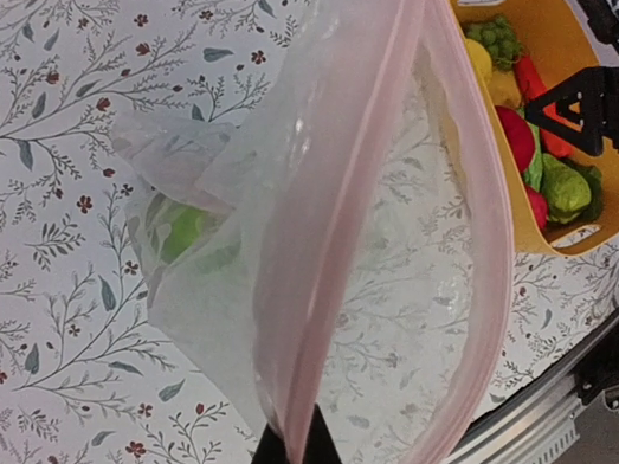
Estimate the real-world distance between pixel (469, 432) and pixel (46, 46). roughly 65.9 centimetres
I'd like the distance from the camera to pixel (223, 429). roughly 35.9 centimetres
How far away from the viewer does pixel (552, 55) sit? roughly 42.5 centimetres
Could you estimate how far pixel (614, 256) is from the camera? roughly 48.9 centimetres
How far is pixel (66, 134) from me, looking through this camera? roughly 35.2 centimetres
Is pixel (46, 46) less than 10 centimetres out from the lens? nope
